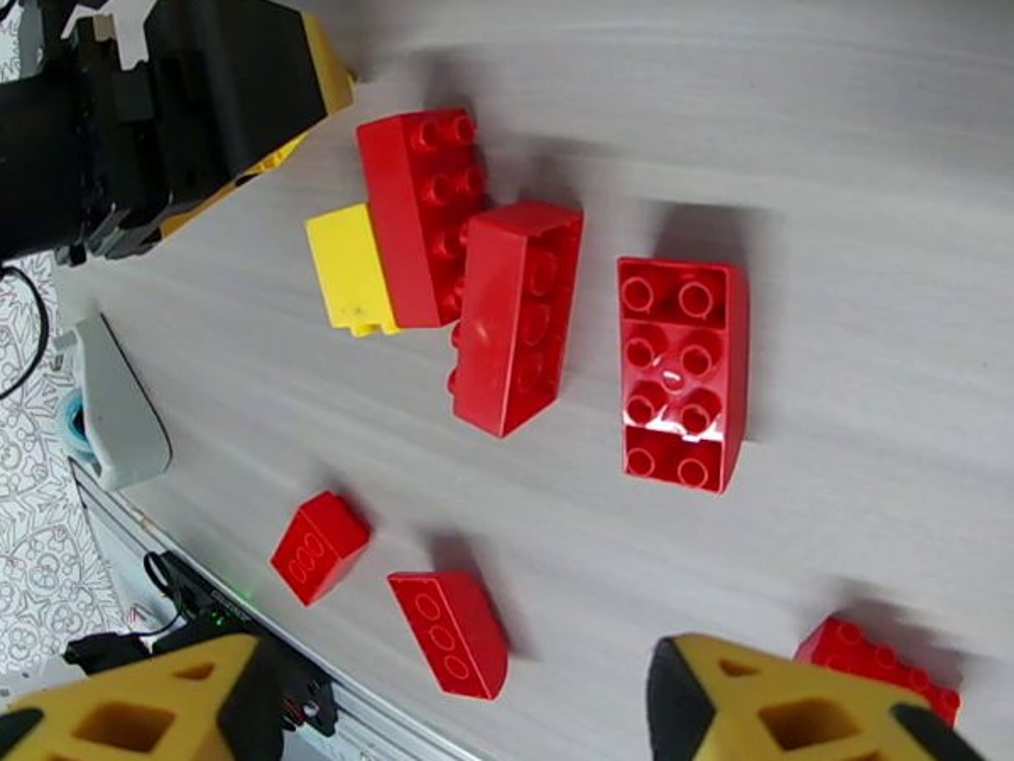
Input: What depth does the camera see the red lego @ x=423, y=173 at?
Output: roughly 8.0 inches
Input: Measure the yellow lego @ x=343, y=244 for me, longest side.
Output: roughly 1.6 inches
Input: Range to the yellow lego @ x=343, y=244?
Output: roughly 8.9 inches
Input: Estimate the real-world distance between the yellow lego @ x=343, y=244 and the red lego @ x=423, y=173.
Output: roughly 1.5 inches
